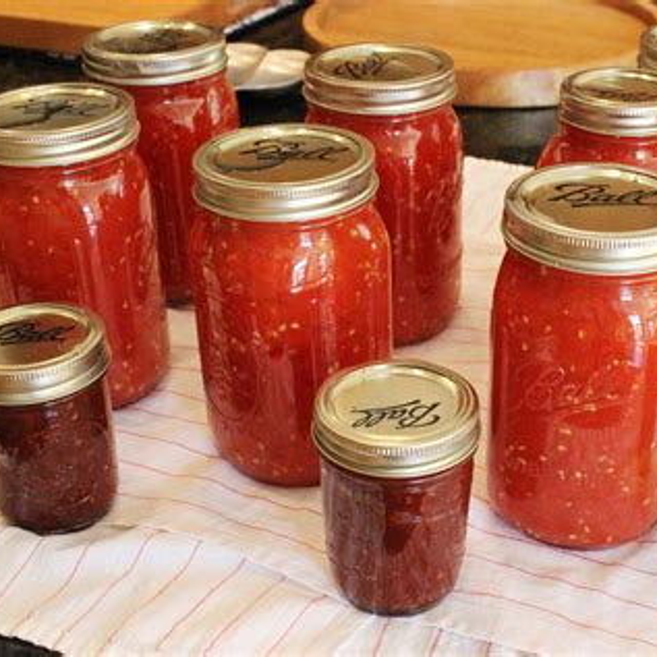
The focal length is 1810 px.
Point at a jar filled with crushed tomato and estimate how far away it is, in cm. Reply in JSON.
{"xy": [591, 351], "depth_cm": 83.7}
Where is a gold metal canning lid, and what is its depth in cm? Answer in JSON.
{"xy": [602, 218], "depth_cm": 84.9}
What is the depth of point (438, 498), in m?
0.820
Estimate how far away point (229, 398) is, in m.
0.925
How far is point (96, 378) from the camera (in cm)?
86.5
